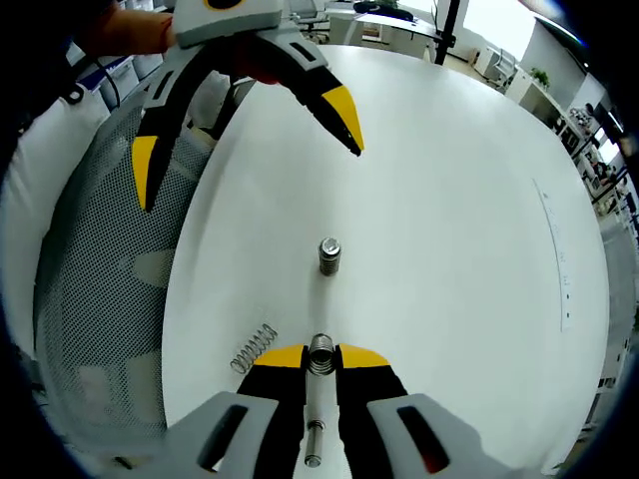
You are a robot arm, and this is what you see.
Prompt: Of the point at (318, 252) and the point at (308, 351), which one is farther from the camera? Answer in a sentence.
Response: Between the point at (308, 351) and the point at (318, 252), the more distant from the lens is the point at (318, 252).

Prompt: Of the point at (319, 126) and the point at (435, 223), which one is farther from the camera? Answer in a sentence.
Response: Between the point at (435, 223) and the point at (319, 126), the more distant from the lens is the point at (319, 126).

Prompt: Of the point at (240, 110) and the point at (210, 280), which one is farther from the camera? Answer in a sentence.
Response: Between the point at (210, 280) and the point at (240, 110), the more distant from the lens is the point at (240, 110).

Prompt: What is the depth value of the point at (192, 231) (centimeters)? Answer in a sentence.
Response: The image puts the point at (192, 231) at a depth of 20.6 cm.

